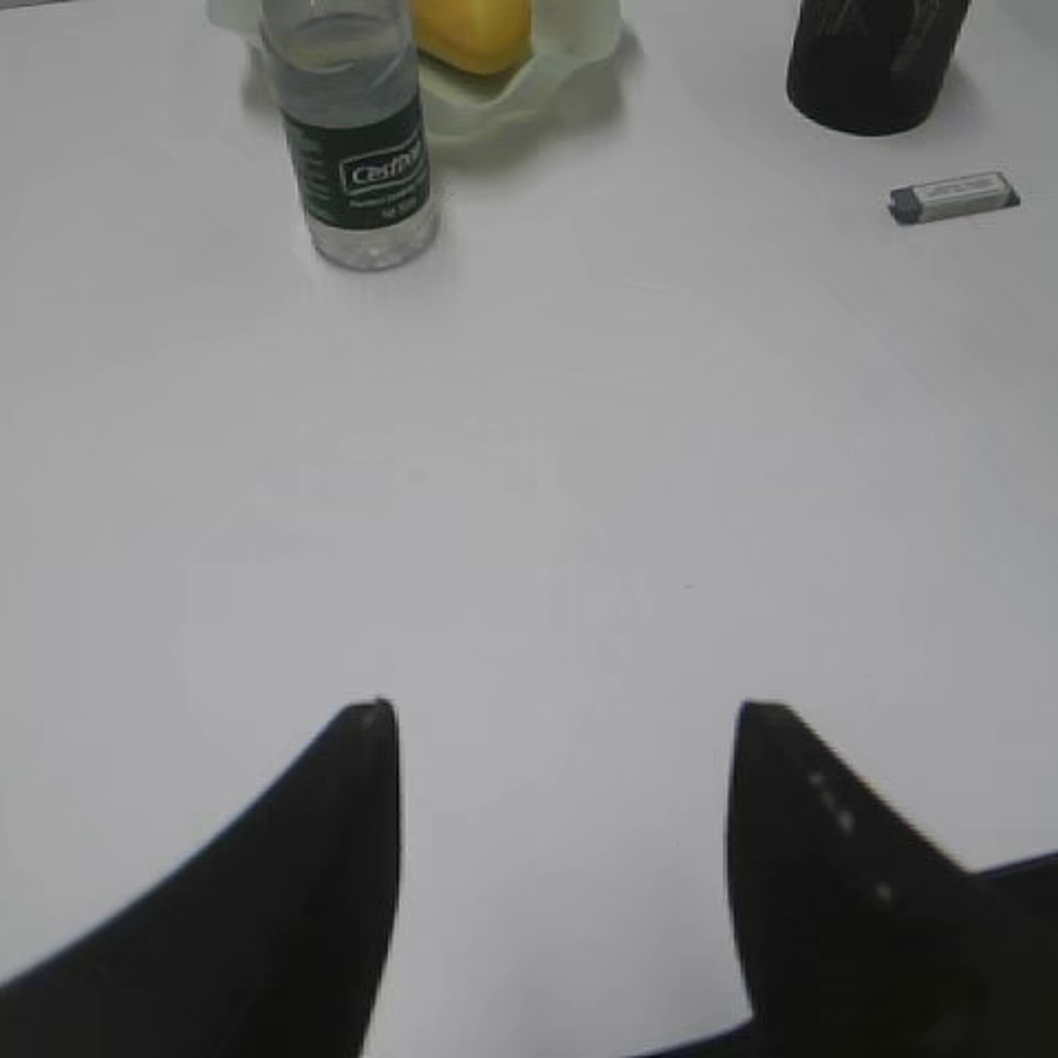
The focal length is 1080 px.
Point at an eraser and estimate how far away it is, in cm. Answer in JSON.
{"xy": [953, 199], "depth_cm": 50.8}
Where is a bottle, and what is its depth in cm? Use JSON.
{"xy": [360, 157], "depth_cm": 44.3}
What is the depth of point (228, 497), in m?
0.418
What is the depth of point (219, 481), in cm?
42.3
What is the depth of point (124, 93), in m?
0.570
